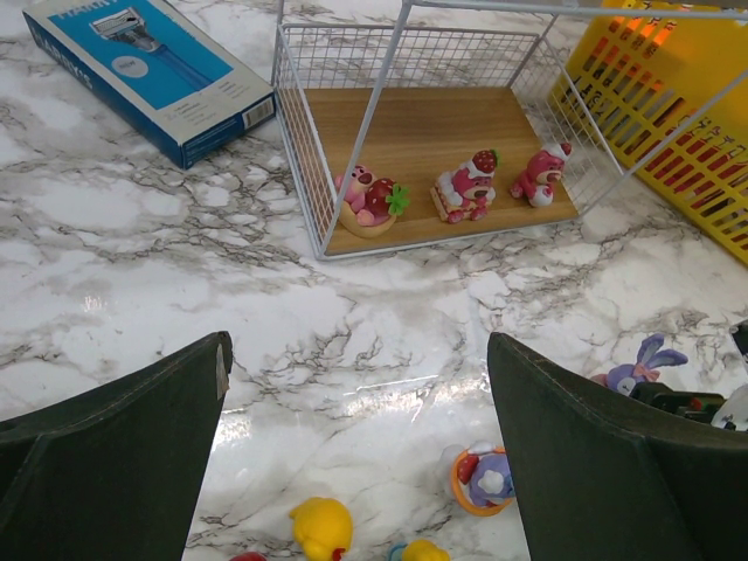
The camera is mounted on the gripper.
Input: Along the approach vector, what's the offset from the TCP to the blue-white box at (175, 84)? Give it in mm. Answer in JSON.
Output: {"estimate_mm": 315}
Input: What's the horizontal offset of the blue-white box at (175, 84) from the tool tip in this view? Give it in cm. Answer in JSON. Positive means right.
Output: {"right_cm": -17.3}
